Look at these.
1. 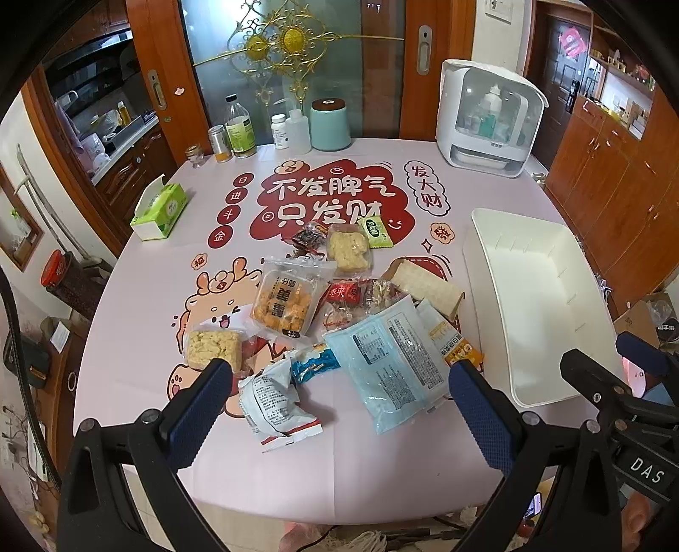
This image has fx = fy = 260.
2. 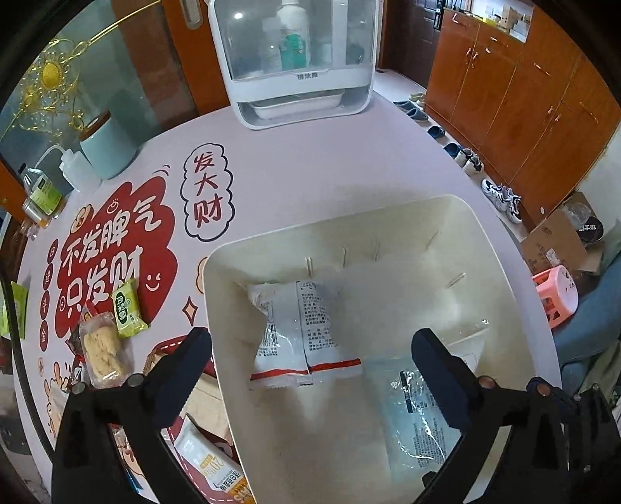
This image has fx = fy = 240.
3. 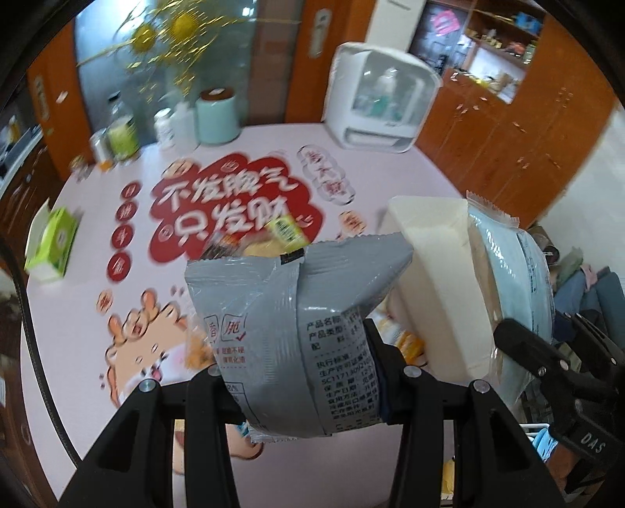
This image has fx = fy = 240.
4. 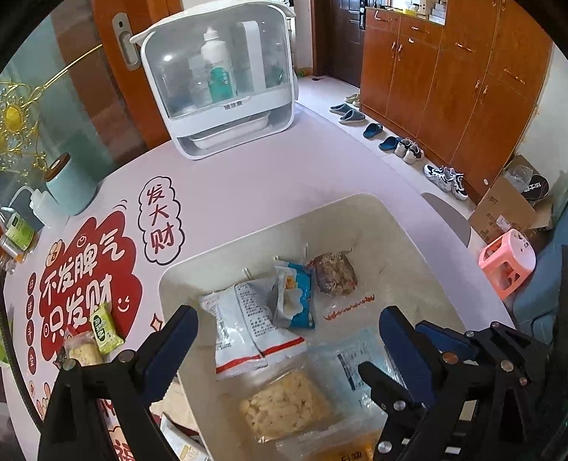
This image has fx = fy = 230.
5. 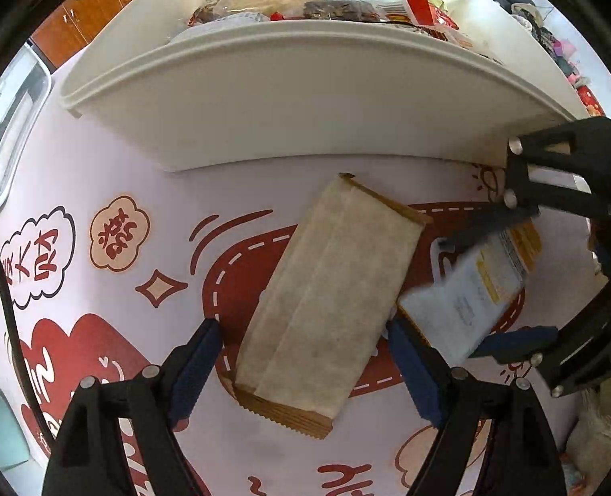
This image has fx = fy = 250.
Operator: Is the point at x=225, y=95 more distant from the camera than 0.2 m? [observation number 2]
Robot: yes
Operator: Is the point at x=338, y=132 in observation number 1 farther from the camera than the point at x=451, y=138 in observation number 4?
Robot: no
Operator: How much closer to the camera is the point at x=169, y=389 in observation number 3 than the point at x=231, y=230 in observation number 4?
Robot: 0.259 m
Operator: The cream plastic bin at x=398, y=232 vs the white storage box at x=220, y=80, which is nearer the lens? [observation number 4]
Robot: the cream plastic bin
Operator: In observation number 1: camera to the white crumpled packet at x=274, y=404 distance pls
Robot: approximately 0.257 m
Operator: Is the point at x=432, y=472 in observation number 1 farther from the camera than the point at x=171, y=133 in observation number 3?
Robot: no
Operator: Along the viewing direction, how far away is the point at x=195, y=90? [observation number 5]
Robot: approximately 0.065 m
